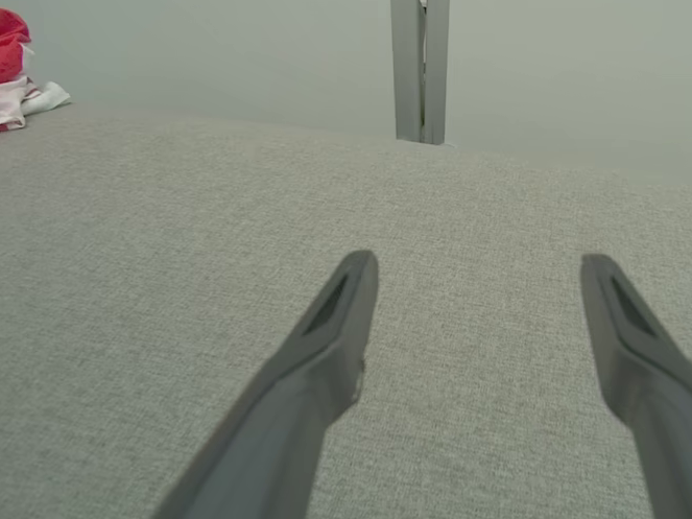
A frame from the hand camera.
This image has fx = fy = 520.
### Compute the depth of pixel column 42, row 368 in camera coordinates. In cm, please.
27 cm

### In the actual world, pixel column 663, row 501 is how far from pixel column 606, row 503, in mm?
145 mm

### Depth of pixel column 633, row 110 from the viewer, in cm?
63 cm

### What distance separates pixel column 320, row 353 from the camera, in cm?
9 cm

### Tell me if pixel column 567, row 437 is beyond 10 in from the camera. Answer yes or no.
no

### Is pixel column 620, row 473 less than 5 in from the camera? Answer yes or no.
no

